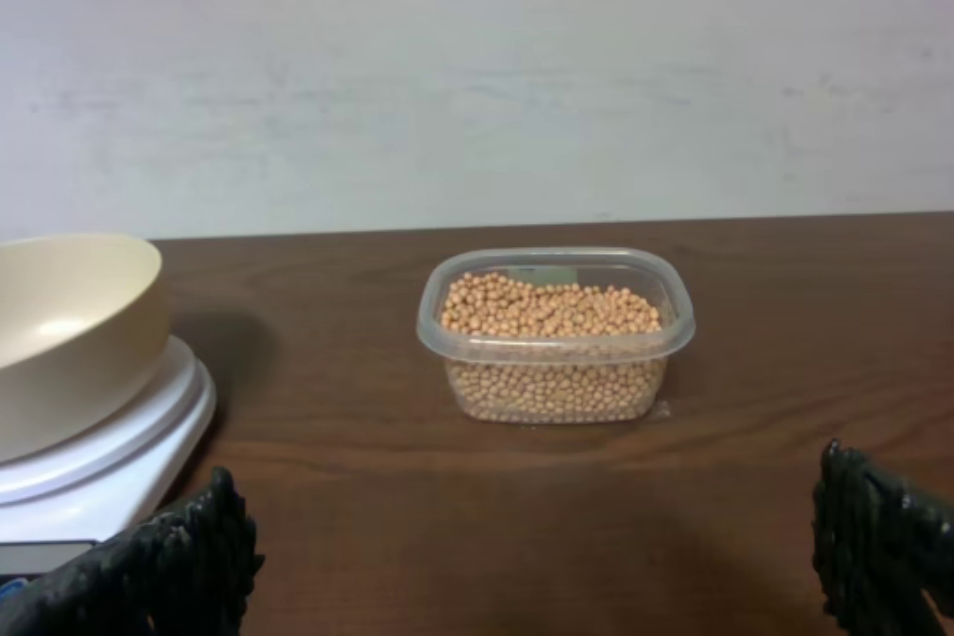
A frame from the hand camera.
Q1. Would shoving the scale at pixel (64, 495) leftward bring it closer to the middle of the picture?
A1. no

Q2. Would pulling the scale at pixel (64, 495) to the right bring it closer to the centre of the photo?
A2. yes

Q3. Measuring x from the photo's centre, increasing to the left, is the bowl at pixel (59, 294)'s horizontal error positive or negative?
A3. positive

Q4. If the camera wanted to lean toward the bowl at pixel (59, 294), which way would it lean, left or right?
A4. left

